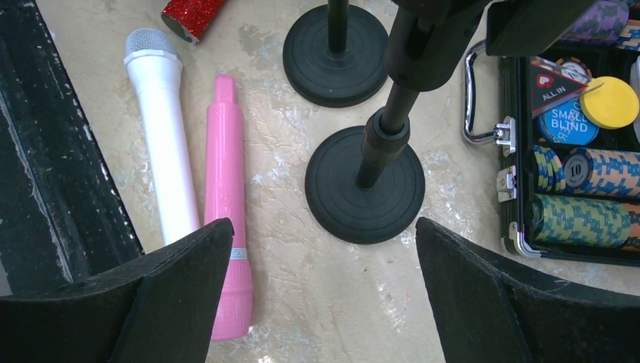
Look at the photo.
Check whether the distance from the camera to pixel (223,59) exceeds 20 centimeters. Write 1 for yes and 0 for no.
1

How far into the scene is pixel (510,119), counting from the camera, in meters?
0.281

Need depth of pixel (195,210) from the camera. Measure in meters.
0.292

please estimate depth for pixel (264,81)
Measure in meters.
0.332

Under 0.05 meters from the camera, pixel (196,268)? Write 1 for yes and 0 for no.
0

